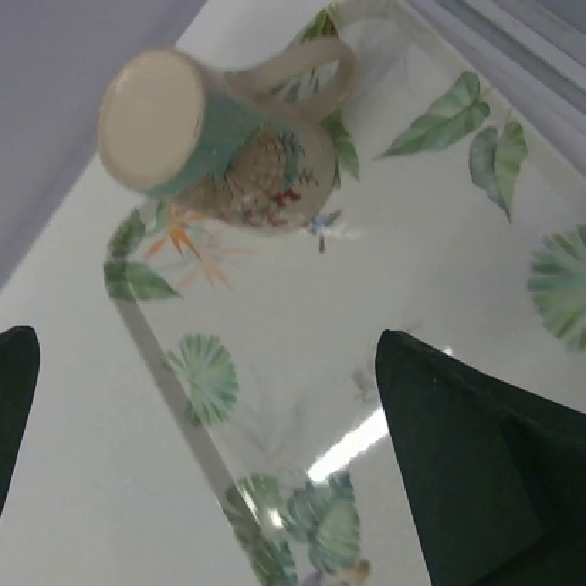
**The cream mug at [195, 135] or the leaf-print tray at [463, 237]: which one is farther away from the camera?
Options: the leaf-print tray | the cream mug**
the leaf-print tray

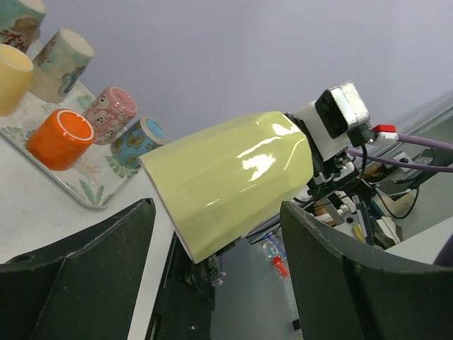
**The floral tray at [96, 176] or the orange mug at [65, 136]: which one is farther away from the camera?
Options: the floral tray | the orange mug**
the floral tray

